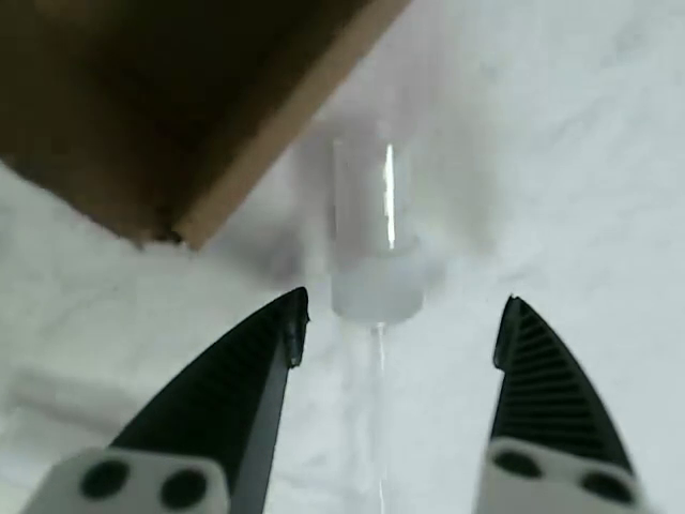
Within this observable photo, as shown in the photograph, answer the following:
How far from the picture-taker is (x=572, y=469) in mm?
78

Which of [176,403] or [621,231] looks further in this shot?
[621,231]

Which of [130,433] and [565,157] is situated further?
[565,157]

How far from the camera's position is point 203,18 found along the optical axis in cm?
12.5

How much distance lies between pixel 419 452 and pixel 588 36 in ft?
0.485

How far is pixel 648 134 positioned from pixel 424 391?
0.110m

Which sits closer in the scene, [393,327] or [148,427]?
[148,427]

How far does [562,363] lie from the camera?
10.7 centimetres

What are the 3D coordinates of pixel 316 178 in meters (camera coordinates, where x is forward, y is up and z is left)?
(0.142, 0.023, 0.011)

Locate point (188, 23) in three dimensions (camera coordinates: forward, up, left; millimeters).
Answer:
(125, 60, 42)

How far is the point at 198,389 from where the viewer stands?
0.099 meters

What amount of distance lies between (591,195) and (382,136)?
2.80 inches

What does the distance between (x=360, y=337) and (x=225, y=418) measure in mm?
72

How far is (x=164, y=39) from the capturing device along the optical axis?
12.6cm

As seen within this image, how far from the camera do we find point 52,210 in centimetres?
13.4

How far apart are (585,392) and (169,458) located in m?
0.079

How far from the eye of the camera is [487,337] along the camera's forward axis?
0.167 meters

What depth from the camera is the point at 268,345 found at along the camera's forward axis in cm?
11.5

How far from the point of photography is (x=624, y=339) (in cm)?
17.6

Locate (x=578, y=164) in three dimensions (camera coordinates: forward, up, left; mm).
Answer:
(151, 29, -70)

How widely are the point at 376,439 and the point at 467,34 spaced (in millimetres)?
135
